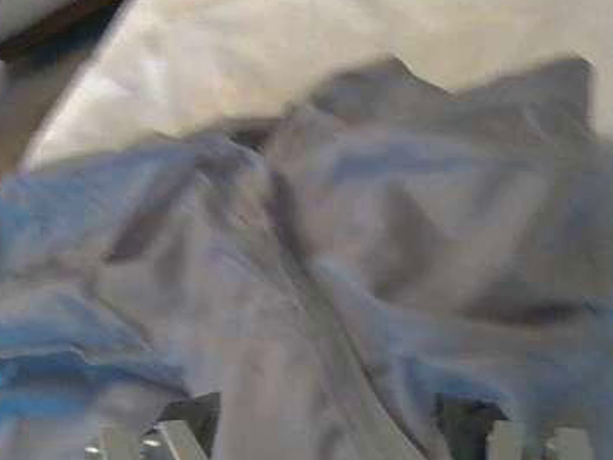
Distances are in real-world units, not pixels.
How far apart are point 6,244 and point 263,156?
0.787 feet

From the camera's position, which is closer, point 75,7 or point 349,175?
point 349,175

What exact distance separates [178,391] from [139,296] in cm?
6.9

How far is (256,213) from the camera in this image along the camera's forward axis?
0.40 metres

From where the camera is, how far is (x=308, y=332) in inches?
12.10

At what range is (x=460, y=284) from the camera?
0.29 metres

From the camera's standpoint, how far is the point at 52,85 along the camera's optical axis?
3.48 m

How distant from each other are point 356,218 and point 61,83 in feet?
11.14

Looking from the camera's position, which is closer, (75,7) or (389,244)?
(389,244)

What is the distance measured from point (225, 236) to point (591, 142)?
0.673ft

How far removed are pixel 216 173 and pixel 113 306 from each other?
0.400 ft

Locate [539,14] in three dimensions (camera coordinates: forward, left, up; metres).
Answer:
(0.521, -0.177, 0.163)

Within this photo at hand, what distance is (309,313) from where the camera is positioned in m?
0.32

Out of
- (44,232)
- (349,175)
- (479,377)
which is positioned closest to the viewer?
(479,377)

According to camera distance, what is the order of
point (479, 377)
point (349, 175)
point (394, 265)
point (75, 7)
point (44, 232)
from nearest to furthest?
point (479, 377) < point (394, 265) < point (349, 175) < point (44, 232) < point (75, 7)

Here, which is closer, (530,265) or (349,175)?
(530,265)

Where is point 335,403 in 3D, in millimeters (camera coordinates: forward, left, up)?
(275, -12, -72)

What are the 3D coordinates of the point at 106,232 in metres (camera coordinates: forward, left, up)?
(0.482, 0.143, -0.002)

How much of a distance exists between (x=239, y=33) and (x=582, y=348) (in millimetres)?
581

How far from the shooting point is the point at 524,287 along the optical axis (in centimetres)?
28.2

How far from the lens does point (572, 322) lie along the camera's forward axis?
0.28 metres

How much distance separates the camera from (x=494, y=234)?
0.30 meters

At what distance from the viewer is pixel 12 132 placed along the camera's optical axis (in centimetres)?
328.3
